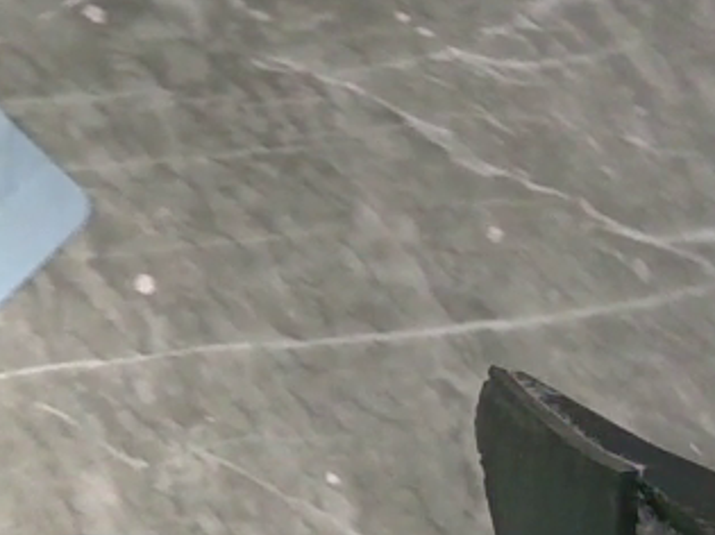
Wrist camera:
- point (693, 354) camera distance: 15 inches.
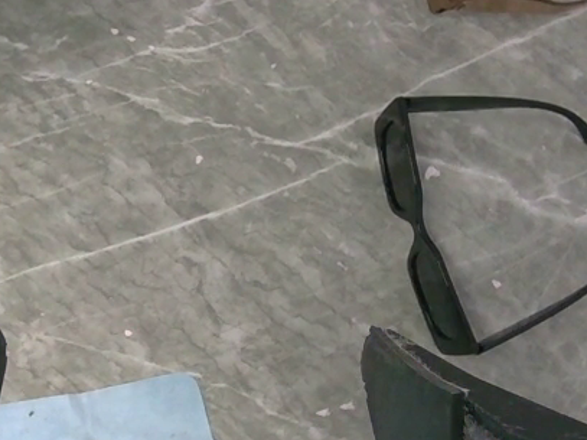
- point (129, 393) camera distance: 13 inches.
